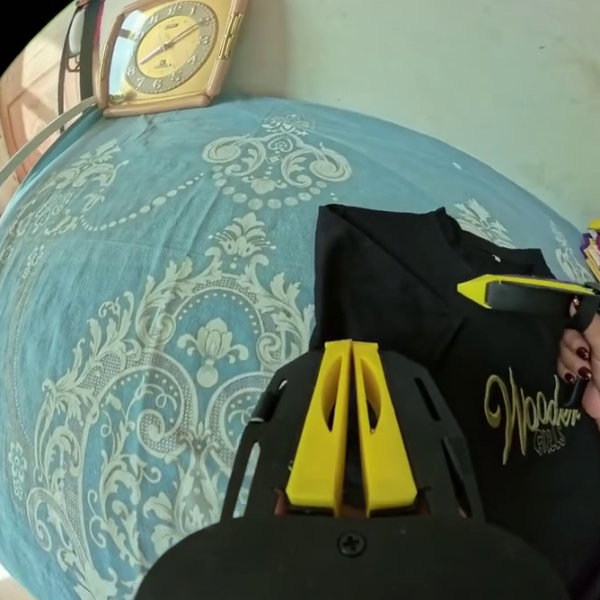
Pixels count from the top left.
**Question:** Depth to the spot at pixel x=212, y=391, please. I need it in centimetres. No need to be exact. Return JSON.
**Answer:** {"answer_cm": 22}

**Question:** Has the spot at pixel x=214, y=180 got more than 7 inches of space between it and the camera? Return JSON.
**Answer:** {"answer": true}

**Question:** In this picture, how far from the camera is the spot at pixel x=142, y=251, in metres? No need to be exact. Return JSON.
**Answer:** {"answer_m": 0.31}

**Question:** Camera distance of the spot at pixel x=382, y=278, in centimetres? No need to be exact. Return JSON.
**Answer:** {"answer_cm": 31}

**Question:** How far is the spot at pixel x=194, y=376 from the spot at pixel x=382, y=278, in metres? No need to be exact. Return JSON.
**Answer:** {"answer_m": 0.24}

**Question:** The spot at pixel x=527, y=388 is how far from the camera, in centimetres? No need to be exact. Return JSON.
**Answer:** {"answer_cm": 24}

